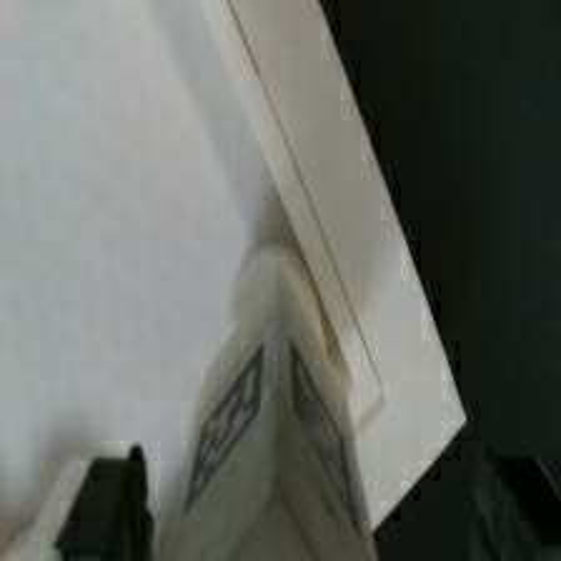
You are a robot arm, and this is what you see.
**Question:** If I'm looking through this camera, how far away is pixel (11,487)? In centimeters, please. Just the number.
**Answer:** 15.8

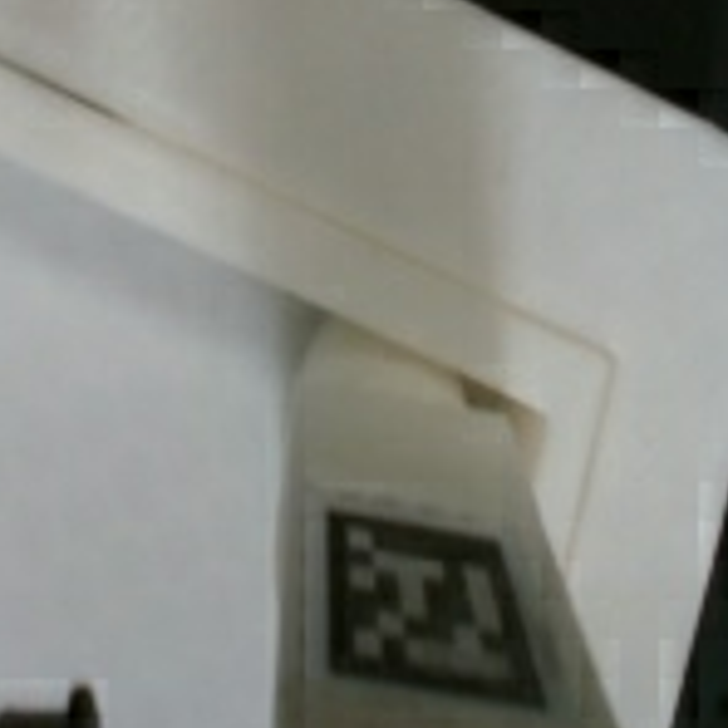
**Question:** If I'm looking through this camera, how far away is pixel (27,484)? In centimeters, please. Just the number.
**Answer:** 13.9

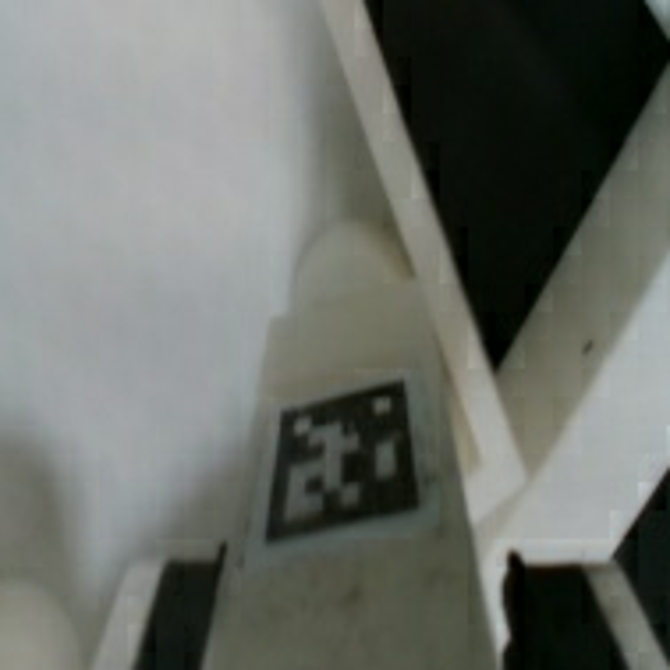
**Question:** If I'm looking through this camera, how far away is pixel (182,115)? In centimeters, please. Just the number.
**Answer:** 13.1

